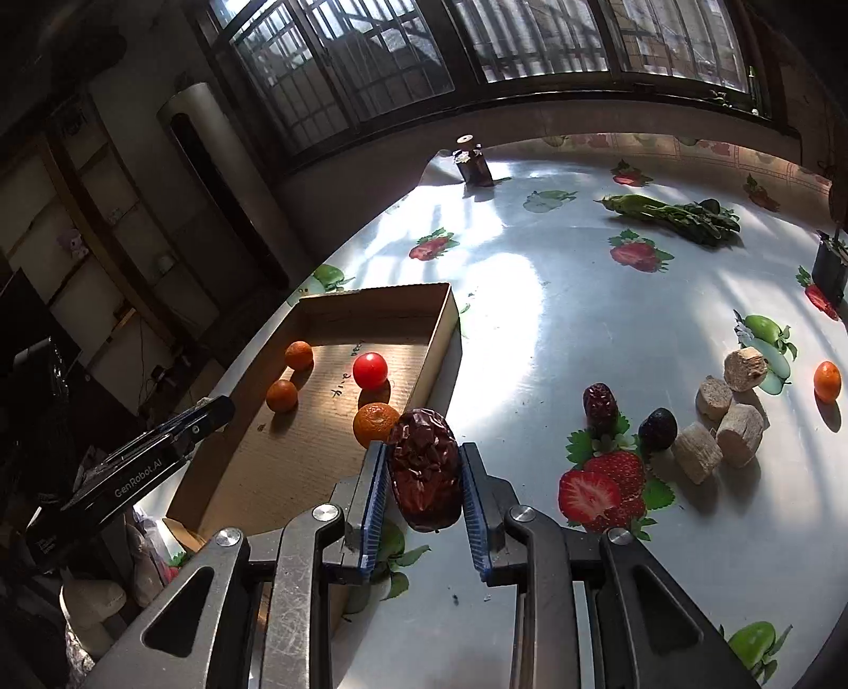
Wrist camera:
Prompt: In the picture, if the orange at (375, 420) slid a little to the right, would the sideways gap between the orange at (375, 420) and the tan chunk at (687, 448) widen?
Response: no

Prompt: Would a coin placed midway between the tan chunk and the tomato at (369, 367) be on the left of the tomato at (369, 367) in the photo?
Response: no

